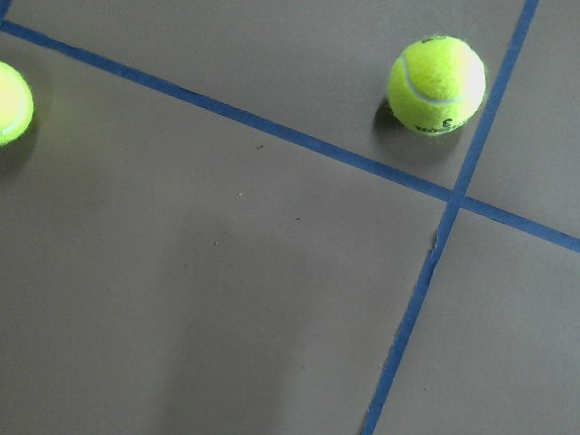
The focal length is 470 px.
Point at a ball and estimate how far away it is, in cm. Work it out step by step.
Position in the image: (438, 80)
Edge pixels: (402, 52), (468, 117)
Span in pixels = √((468 − 402)² + (117 − 52)²) = 93 px
Physical span ≈ 6.4 cm
Distance from the camera = focal length × physical span ÷ span in pixels = 470 × 6.4 ÷ 93 = 32.3 cm
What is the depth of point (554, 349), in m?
0.359
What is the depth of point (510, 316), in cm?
36.0
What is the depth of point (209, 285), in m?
0.366
